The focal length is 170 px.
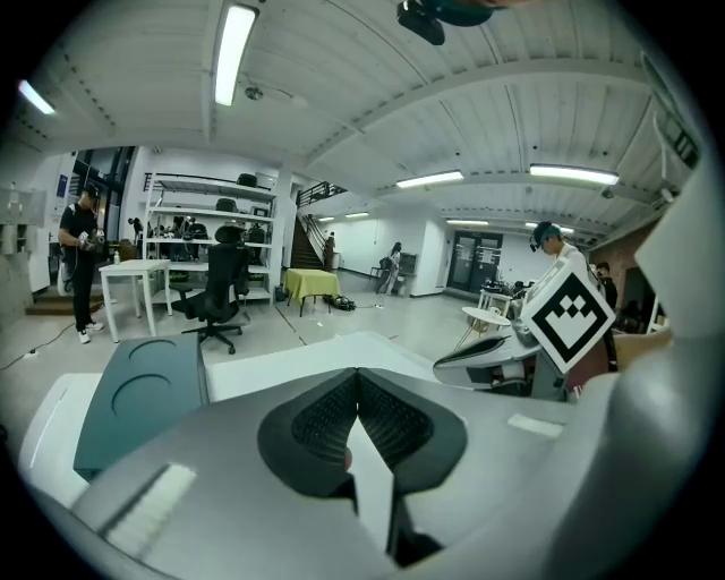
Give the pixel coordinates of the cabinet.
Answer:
(141,390)

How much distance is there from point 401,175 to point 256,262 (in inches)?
139.57

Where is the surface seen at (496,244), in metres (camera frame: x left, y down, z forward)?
(-4.680, -1.461, 4.728)

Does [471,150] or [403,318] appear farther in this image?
[403,318]

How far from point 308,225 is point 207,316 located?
518.1cm

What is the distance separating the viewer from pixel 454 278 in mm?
5840

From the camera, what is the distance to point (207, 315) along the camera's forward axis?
1163 millimetres

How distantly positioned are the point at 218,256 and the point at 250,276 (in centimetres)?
202.6

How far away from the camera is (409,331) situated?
2.641 metres

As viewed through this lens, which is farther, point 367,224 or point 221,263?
point 367,224

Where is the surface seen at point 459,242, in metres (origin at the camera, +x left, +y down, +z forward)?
(-3.724, -1.630, 5.608)

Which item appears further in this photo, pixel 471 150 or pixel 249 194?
pixel 249 194

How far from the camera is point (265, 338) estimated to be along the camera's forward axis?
1760 millimetres

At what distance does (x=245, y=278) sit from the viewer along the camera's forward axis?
185.3 centimetres

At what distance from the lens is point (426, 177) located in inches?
93.52

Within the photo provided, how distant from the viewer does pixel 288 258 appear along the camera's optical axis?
4983 millimetres

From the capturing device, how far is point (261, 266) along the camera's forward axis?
2.924 meters

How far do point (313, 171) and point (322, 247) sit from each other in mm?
2960
